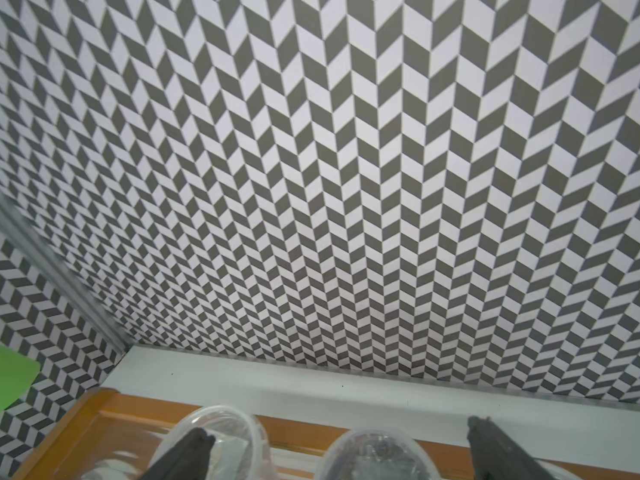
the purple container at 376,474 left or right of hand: right
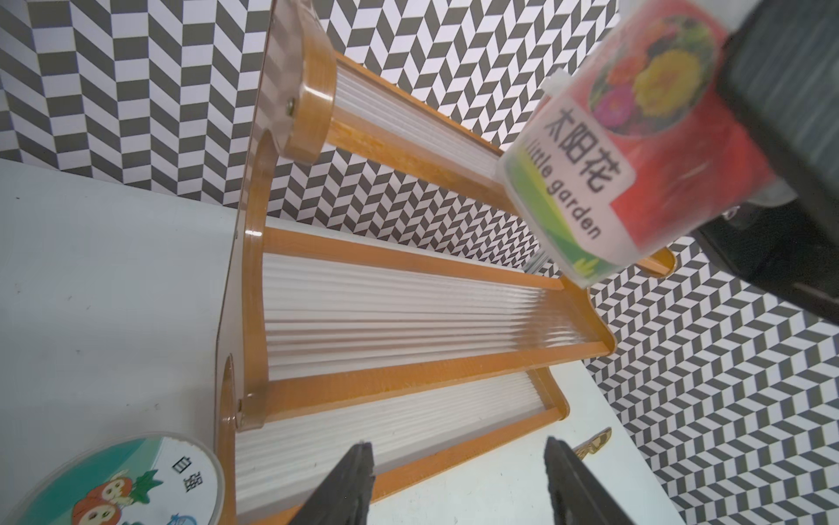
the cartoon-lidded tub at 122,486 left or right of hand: left
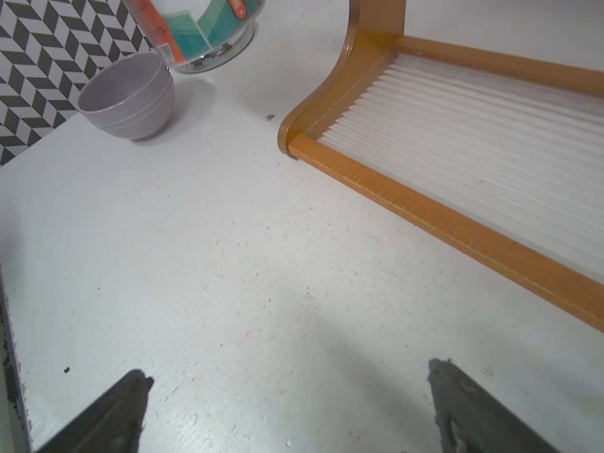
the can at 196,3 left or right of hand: left
